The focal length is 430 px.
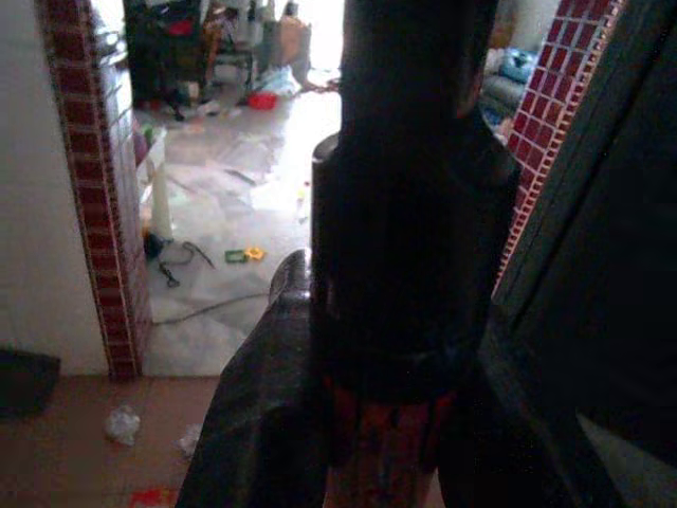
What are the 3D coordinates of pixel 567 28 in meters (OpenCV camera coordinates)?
(0.447, -0.440, 0.841)

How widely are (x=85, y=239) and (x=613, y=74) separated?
1003 millimetres

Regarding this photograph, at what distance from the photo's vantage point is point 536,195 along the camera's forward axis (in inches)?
35.82

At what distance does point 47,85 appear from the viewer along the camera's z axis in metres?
0.639

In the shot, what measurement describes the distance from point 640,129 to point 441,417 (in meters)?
0.948

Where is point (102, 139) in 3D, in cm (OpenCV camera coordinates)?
(-38.3, -18.2, 69.3)

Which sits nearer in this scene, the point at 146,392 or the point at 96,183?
the point at 96,183

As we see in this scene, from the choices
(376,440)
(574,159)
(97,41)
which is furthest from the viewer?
(574,159)

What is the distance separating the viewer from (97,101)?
0.660 metres

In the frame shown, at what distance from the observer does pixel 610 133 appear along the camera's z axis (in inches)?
32.45

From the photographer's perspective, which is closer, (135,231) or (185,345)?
(135,231)

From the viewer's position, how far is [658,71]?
2.459 feet

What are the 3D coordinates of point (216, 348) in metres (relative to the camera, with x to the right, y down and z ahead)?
(-0.325, 0.254, 1.134)

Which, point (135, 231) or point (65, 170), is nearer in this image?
point (65, 170)

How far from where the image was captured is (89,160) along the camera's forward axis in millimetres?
709

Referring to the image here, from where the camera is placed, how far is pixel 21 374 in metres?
0.915

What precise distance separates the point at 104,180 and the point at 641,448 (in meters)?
1.310

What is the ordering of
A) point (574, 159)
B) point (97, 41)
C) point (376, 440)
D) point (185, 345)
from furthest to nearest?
1. point (185, 345)
2. point (574, 159)
3. point (97, 41)
4. point (376, 440)

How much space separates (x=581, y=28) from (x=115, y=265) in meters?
0.991

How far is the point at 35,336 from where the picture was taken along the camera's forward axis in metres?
0.916

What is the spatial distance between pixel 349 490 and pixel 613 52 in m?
0.913

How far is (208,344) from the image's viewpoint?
3.743 ft

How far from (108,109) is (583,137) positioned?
0.856 m
